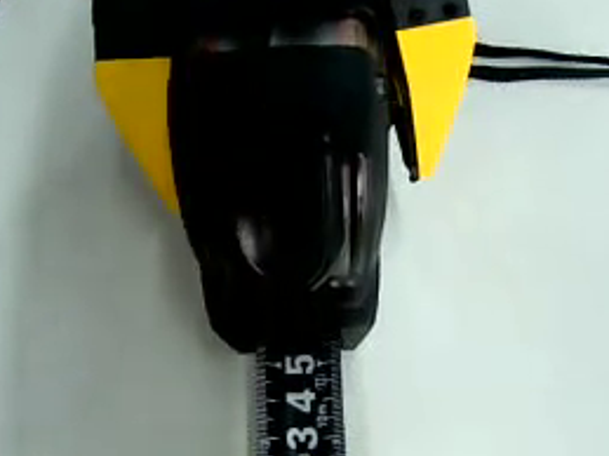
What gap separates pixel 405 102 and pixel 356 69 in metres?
0.040

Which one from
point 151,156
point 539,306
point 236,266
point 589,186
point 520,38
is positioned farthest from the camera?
point 520,38

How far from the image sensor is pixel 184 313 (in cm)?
14.7

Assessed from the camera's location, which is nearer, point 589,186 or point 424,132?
point 424,132

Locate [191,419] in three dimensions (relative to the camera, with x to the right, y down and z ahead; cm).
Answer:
(-3.2, 5.4, 13.1)

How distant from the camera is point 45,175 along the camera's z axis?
0.593 feet

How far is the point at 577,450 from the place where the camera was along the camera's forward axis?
118 mm

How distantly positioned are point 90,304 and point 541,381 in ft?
0.471

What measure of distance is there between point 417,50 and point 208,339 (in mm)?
99

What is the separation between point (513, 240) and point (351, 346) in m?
0.067

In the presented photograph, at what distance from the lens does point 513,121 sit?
0.180 meters

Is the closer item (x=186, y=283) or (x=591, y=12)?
(x=186, y=283)

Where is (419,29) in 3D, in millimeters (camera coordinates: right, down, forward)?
(27, -49, 111)

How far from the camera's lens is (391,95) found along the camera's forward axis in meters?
0.124

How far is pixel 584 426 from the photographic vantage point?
121 mm

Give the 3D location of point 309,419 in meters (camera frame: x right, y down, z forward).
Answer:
(0.001, 0.047, 0.117)

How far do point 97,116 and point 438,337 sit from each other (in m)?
0.159

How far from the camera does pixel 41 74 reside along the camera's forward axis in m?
0.215

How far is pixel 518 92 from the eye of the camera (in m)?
0.187

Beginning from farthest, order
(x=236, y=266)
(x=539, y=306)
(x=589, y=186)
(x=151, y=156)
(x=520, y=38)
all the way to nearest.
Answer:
(x=520, y=38), (x=589, y=186), (x=539, y=306), (x=151, y=156), (x=236, y=266)

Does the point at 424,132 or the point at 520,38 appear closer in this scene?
the point at 424,132

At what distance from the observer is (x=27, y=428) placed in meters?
0.130
